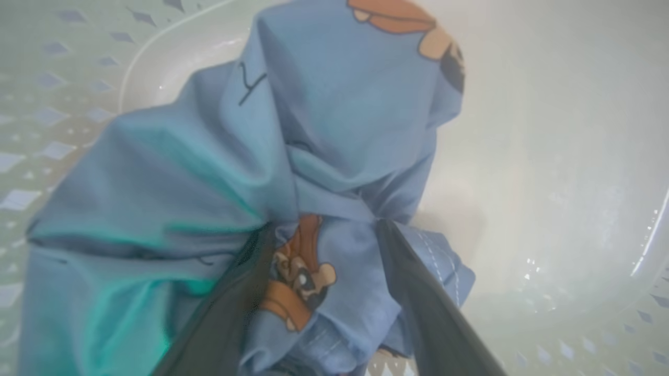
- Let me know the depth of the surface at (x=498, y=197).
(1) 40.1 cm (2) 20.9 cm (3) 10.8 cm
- 3
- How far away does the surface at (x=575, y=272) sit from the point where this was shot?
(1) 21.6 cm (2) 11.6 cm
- 2
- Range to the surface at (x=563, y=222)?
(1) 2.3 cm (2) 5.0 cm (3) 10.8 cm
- 3
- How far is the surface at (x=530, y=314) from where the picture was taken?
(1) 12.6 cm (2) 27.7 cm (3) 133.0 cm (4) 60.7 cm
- 1
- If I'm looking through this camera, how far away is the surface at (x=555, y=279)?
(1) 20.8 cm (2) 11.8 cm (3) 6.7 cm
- 2
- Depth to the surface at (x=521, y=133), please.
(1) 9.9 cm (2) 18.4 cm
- 1
